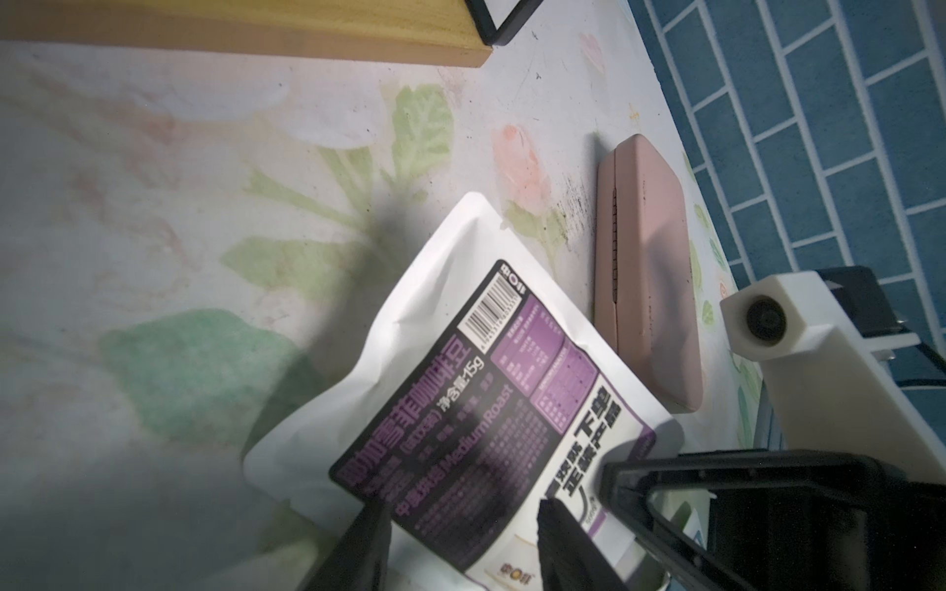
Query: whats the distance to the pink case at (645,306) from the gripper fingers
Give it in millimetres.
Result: about 131 mm
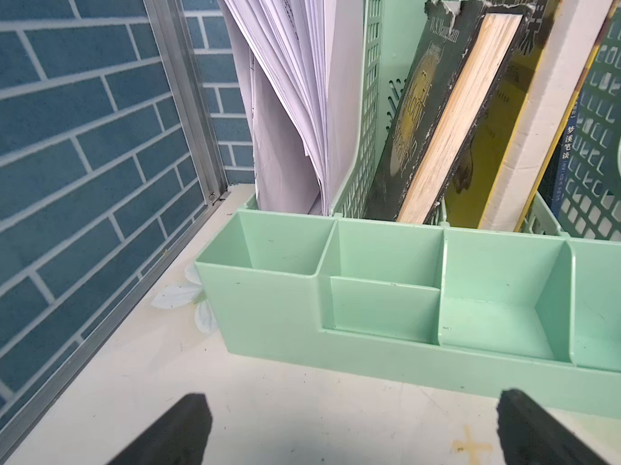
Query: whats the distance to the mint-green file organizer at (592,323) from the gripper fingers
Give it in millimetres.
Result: about 236 mm
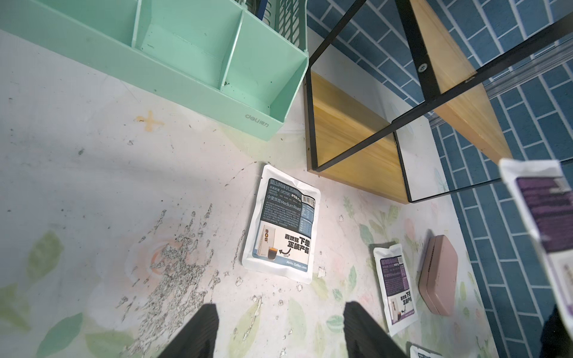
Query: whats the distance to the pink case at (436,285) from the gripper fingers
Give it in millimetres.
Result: about 421 mm
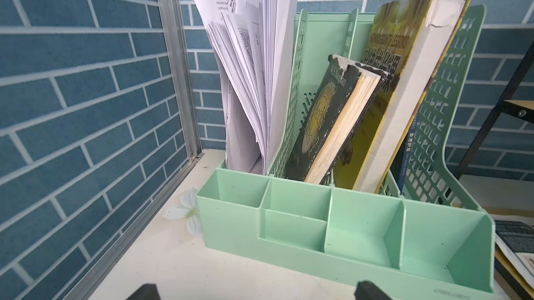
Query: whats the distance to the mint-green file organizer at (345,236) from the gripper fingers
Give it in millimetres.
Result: about 226 mm
